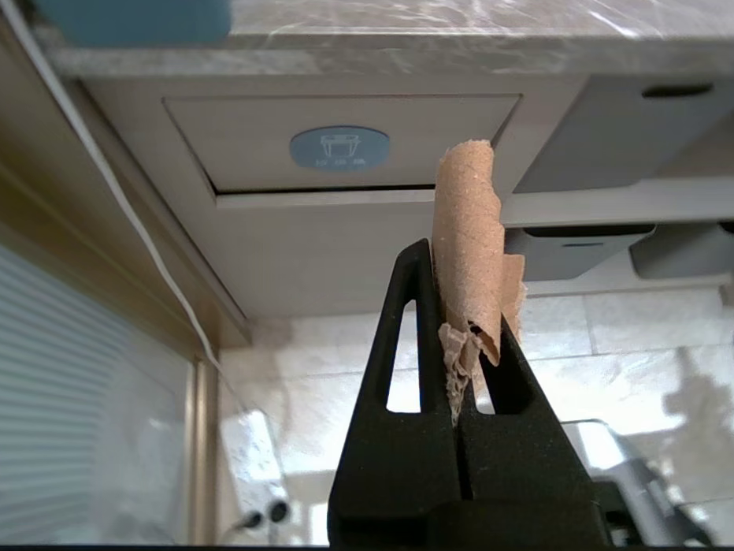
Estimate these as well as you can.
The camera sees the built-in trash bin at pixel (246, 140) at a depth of 496 mm.
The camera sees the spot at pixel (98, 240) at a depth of 543 mm.
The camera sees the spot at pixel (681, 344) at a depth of 1190 mm.
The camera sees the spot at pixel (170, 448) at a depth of 848 mm.
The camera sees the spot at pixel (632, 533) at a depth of 845 mm.
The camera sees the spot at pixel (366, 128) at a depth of 492 mm.
